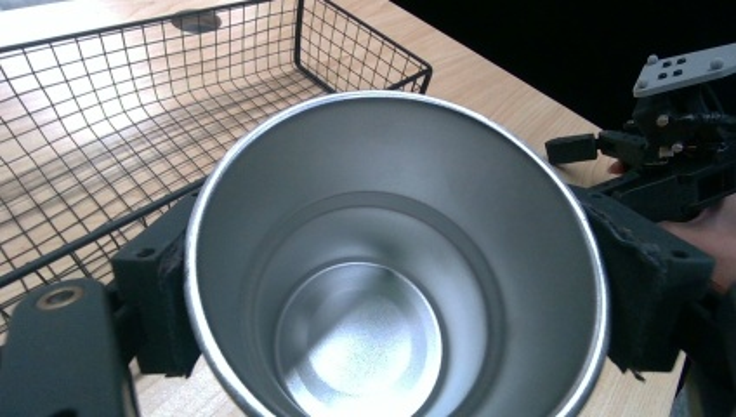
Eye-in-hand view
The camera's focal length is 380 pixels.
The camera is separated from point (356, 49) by 0.414 metres.
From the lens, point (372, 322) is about 0.108 metres away.
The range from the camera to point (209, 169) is 0.274 metres.
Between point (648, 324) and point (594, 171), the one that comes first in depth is point (648, 324).
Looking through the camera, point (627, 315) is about 0.071 metres away.
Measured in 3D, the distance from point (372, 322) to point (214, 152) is 0.227 metres.
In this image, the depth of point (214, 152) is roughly 0.287 metres.
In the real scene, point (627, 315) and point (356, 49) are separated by 0.400 metres, point to point.
